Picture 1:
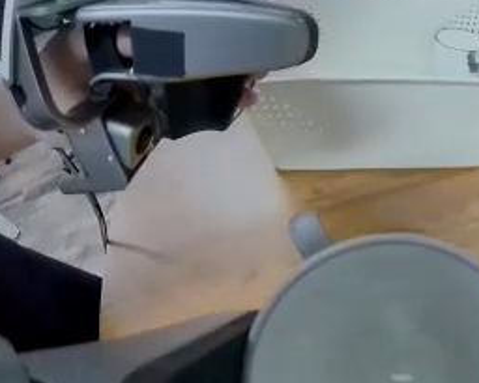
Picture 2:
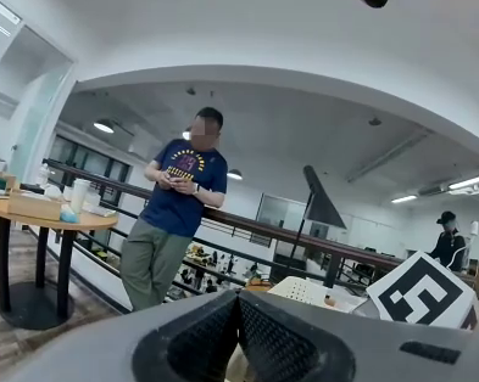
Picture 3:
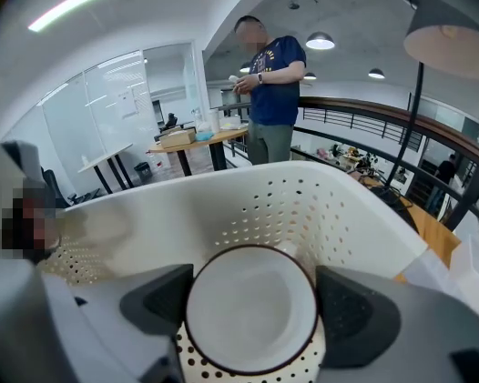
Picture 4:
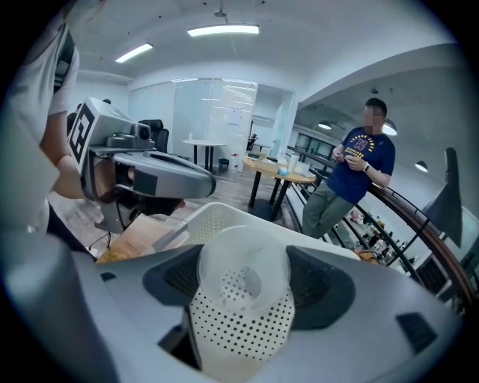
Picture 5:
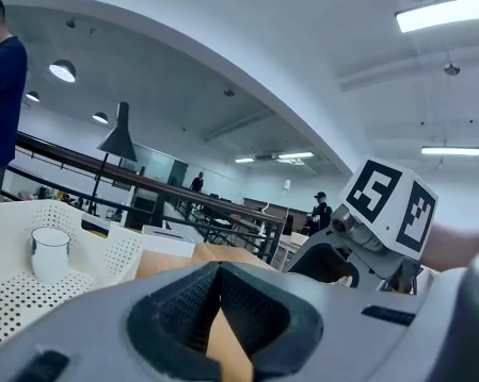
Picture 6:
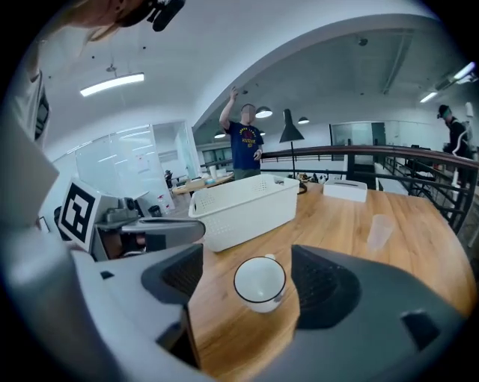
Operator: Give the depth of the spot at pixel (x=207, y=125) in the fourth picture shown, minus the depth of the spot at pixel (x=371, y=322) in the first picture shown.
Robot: 2.480 m.
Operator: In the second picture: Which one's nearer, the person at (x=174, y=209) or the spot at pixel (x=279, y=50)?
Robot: The person at (x=174, y=209).
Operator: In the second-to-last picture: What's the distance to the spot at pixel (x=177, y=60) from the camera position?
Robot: Around 2.424 m.
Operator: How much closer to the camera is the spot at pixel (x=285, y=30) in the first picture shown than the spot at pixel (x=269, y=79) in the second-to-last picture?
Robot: 1.264 m.
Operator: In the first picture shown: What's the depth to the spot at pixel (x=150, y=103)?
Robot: Around 0.173 m.
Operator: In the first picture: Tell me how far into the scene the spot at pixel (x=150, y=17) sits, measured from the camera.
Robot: Around 0.112 m.
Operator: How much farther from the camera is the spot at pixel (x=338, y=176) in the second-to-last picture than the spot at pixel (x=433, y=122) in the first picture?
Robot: 4.449 m.
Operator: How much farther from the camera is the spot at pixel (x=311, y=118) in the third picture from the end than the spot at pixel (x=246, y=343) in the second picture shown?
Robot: 3.934 m.
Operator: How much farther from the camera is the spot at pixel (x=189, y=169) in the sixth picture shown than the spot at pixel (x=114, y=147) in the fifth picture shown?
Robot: 3.056 m.
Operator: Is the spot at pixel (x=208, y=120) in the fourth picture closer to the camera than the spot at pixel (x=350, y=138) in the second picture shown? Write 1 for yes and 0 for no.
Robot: 1
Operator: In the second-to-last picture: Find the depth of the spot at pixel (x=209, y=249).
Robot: Around 0.767 m.
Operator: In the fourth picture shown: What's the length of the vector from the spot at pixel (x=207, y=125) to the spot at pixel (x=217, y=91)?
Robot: Around 0.888 m.
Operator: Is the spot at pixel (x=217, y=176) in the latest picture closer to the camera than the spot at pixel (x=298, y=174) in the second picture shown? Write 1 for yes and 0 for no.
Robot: 1
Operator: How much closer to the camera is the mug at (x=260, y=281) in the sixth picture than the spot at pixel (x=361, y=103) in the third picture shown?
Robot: 0.328 m.
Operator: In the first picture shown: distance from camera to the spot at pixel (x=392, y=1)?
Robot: Around 0.324 m.
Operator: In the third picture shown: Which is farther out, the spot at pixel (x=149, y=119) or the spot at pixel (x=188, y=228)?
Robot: The spot at pixel (x=149, y=119).
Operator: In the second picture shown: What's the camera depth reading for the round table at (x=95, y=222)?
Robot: Around 0.808 m.
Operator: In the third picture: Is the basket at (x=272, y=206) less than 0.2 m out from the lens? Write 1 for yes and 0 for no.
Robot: 1
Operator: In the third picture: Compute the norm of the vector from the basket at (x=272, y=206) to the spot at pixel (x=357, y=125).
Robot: Around 6.342 m.
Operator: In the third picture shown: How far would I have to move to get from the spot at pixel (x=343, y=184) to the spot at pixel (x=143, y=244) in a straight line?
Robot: Around 0.166 m.
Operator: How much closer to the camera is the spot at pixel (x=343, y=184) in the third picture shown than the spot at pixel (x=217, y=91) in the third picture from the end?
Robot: 2.115 m.
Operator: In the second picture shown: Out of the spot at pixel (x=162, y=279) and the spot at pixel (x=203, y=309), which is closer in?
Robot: The spot at pixel (x=203, y=309).
